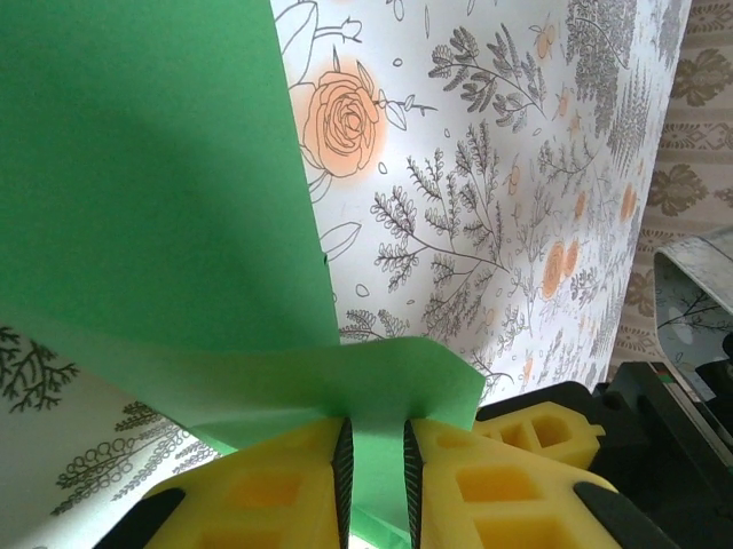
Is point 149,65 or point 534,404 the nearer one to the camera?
point 149,65

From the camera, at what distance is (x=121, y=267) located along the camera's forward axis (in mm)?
74

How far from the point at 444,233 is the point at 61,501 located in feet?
0.443

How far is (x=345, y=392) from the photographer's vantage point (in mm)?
88

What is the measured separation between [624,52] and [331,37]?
30.9 centimetres

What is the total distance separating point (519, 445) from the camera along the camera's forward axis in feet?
0.469

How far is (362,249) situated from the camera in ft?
0.435

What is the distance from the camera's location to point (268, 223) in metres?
0.097

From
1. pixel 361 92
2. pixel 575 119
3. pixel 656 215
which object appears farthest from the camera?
pixel 656 215

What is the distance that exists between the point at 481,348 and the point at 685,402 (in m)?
0.093

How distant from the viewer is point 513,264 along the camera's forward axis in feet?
0.767

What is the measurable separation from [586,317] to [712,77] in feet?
1.264

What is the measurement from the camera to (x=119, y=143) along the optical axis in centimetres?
7.0

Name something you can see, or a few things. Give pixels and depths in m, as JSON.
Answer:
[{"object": "folded green paper", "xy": [136, 172], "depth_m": 0.072}]

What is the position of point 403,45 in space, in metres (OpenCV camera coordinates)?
(0.010, -0.066, 0.127)

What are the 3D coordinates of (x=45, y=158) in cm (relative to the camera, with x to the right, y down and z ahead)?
(-4.6, -1.7, 6.3)

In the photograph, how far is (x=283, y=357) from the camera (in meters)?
0.085

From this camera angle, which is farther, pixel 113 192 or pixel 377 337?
pixel 377 337
